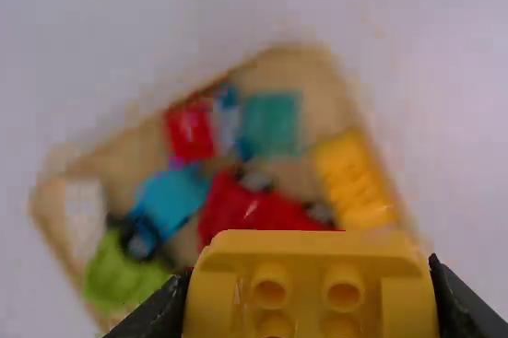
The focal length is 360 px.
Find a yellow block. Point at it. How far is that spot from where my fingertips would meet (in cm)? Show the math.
Where the fingertips would meet: at (296, 290), depth ≈ 9.5 cm
Yellow block: at (285, 304), depth ≈ 7.3 cm
Ahead = object depth − fingertip depth = 7.3 − 9.5 = -2.2 cm
Right of the fingertips ≈ -0.2 cm
Down from the fingertips ≈ -0.5 cm
Total distance = √(ahead² + right² + down²) = √((-2.2)² + (-0.2)² + (-0.5)²) = 2.3 cm
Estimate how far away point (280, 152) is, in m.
0.239
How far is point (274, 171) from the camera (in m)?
0.246
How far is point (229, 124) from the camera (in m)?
0.228
